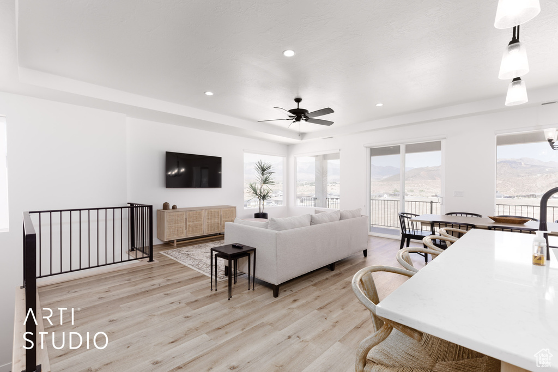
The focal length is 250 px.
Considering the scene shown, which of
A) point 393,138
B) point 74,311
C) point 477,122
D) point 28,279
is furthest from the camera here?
point 393,138

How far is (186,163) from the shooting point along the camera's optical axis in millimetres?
5965

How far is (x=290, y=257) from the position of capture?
10.0 ft

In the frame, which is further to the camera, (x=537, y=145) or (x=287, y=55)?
(x=537, y=145)

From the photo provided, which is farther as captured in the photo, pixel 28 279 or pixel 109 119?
pixel 109 119

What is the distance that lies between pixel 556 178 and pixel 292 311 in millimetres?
5145

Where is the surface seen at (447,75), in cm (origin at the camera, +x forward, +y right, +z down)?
(365, 241, -158)

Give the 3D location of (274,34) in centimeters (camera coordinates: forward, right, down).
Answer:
(264, -5, -158)

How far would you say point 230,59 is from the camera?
10.4 feet

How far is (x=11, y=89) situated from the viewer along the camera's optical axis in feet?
12.1

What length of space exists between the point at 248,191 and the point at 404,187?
4139 mm

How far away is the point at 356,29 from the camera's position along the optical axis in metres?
2.56

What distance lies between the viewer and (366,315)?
2496mm

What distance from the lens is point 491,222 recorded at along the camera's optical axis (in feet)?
11.5

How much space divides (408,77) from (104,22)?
3773 mm

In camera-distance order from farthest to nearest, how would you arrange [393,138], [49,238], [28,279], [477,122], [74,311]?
[393,138] > [477,122] > [49,238] > [74,311] > [28,279]

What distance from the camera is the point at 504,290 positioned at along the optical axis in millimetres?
868

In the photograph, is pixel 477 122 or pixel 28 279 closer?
pixel 28 279

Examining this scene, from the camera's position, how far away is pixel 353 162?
22.4ft

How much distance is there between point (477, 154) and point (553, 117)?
1.15 metres

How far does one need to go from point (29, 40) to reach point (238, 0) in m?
2.39

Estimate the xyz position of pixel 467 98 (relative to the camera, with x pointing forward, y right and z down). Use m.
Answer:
(4.56, 3.37, -1.57)

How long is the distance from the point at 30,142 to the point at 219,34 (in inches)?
143
